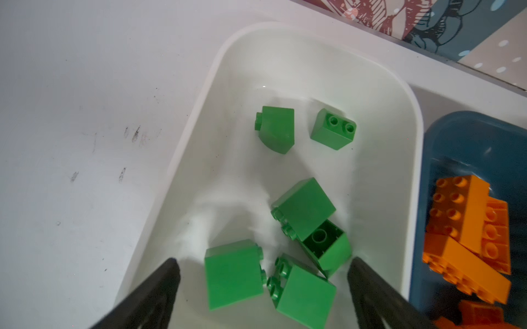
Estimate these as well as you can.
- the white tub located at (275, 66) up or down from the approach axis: up
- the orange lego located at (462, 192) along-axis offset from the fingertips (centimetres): 8.1
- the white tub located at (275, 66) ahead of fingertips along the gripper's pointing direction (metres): 0.131
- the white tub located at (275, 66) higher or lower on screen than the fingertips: higher
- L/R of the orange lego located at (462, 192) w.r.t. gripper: right
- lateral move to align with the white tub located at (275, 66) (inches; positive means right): 0.6
